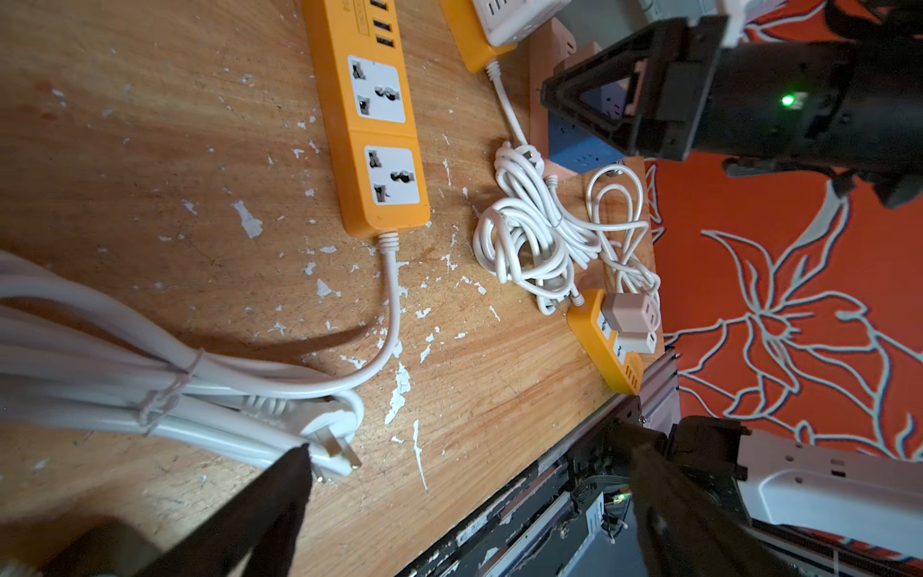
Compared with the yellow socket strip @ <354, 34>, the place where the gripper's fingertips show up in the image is lower.
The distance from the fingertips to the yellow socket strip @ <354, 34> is 217 millimeters.
